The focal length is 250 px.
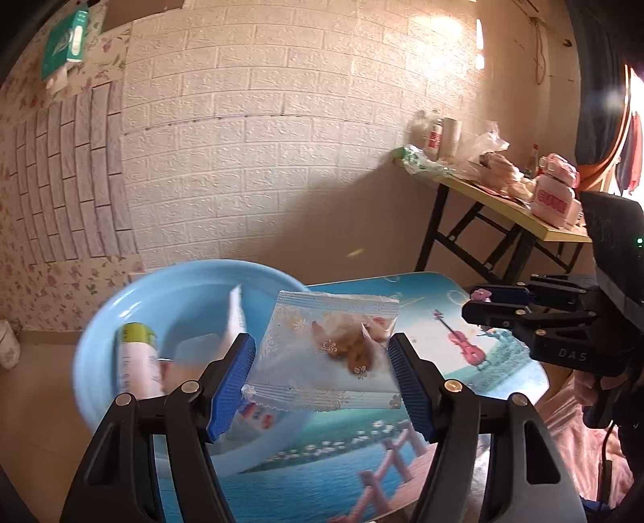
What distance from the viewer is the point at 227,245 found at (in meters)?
0.769

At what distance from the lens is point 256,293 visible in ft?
0.933

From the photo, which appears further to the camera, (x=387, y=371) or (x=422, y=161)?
(x=422, y=161)

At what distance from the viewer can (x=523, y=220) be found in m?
0.364

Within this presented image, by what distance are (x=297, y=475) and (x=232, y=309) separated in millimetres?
178

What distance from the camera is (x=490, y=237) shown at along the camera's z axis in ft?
3.643

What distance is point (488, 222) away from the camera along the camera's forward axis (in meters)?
0.679

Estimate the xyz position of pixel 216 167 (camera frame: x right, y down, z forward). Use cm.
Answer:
(-30.3, -30.6, 62.4)

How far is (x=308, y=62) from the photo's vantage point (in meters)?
0.519

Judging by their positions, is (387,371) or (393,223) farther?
(393,223)

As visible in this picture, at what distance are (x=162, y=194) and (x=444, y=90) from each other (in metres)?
1.043

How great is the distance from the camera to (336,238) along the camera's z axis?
0.880 meters

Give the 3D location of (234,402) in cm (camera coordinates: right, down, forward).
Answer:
(-3.4, 5.1, 8.3)

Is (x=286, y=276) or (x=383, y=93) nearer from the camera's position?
(x=286, y=276)

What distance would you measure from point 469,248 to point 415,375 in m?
1.274

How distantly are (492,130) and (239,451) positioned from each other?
1081 mm

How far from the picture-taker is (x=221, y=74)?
0.471 m

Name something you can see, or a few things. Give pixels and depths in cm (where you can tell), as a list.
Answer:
- clear snack bag [326, 354]
- blue basin [121, 306]: 21.0 cm
